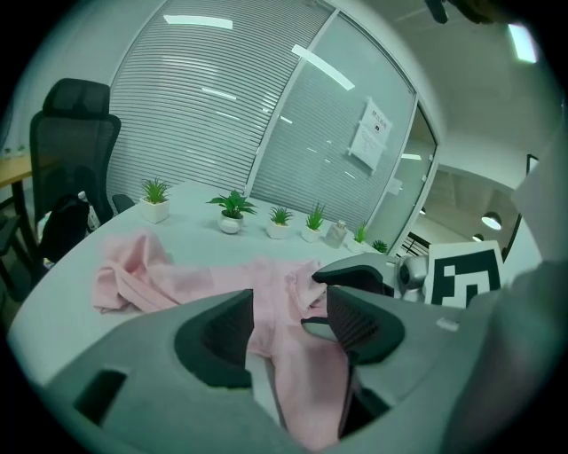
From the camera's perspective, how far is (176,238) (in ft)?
0.693

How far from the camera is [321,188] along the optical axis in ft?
2.902

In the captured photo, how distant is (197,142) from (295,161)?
21.82 inches

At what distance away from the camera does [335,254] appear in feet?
1.407

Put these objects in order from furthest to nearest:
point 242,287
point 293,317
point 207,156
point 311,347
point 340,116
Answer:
point 340,116 → point 207,156 → point 242,287 → point 293,317 → point 311,347

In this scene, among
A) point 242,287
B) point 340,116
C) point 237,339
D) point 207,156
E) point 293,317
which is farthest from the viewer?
point 340,116

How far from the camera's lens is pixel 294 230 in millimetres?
488

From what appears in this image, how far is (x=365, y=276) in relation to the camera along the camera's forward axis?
149mm

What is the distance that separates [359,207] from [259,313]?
3.786 ft

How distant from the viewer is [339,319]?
7.3 centimetres

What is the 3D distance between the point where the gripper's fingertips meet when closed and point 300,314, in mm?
92

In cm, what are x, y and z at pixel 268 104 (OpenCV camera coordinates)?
(-10.8, -63.5, 56.2)

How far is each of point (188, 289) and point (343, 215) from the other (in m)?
1.092

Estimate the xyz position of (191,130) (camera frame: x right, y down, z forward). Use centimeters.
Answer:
(-49.5, -47.5, 50.8)

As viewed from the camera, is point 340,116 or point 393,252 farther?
point 393,252

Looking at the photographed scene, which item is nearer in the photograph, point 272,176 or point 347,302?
point 347,302

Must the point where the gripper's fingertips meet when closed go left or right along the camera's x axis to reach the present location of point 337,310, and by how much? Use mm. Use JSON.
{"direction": "right", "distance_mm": 24}

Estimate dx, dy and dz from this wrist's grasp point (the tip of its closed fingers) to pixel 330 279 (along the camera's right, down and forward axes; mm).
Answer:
(50, 24, 65)

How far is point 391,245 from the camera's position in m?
1.690

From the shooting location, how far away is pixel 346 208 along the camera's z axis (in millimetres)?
1032

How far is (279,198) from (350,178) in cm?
55.5

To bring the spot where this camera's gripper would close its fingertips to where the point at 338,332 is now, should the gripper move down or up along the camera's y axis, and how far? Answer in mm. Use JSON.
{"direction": "down", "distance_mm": 18}

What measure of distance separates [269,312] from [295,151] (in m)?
0.795

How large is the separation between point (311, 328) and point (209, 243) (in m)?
0.232

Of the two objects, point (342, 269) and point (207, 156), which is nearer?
point (342, 269)

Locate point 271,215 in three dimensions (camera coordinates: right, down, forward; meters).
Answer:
(-0.074, -0.039, 0.553)

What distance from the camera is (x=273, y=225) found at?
0.353 m
